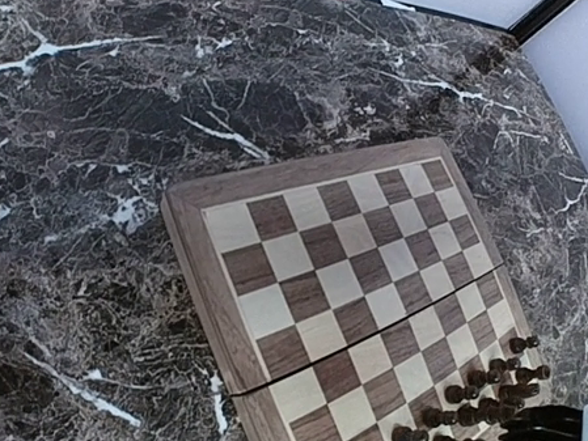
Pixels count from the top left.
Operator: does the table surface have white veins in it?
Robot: Yes, white veins run through the dark surface.
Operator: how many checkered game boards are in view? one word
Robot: One
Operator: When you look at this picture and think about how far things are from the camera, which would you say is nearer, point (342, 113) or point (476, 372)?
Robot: point (476, 372)
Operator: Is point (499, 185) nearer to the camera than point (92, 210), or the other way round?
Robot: Point (92, 210) is the nearer one.
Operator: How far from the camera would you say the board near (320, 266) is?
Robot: I'd estimate 318mm.
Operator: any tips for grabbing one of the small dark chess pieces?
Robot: pinch gently, don't knock its neighbours
